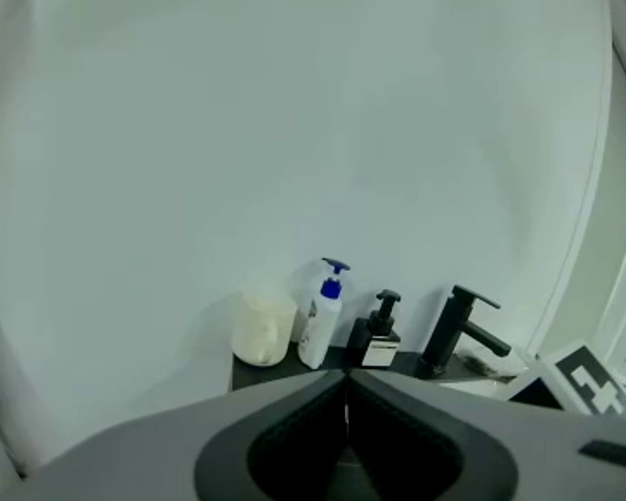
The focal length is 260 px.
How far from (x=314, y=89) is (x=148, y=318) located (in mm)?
460

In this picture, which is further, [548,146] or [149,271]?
[548,146]

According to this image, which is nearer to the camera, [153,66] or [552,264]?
[153,66]

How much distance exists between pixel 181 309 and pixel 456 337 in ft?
1.775

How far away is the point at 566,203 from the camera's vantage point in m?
0.564

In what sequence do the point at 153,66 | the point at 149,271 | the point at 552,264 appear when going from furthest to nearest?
the point at 552,264, the point at 149,271, the point at 153,66

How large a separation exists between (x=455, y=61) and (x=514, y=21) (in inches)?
10.49

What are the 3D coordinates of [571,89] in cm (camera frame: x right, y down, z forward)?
(74.2, -48.1, 47.0)

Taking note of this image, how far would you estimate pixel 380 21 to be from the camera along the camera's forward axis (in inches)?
13.83

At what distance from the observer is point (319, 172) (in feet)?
1.348

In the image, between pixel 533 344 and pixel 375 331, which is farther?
pixel 533 344

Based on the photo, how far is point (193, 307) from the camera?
0.425 metres

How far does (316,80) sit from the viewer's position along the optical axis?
1.199ft

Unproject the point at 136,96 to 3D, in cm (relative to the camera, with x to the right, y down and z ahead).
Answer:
(-26.2, -21.8, 31.5)

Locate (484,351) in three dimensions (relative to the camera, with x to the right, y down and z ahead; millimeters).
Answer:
(465, 284, 603)

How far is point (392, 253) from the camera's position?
18.98 inches

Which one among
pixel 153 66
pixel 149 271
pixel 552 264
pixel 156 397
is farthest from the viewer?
pixel 552 264

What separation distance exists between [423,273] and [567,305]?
3.230 ft

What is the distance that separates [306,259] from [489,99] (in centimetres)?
51.2

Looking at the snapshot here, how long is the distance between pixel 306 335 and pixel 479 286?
1.448 ft

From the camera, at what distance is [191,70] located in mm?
323

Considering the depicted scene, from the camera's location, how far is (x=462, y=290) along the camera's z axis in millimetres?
478

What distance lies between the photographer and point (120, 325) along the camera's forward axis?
39.9cm
